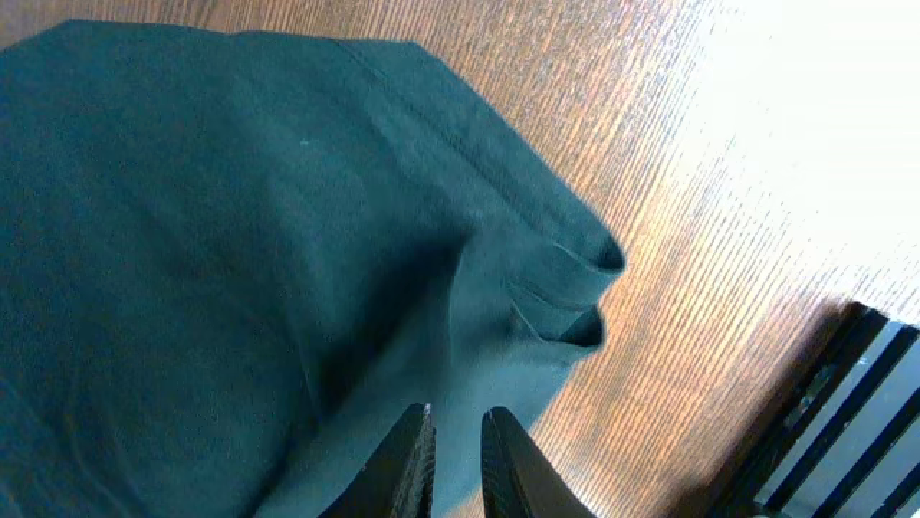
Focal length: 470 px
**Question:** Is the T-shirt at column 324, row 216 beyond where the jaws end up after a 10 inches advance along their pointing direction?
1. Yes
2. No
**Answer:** 2

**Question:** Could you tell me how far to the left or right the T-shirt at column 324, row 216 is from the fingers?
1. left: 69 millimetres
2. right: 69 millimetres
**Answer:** 1

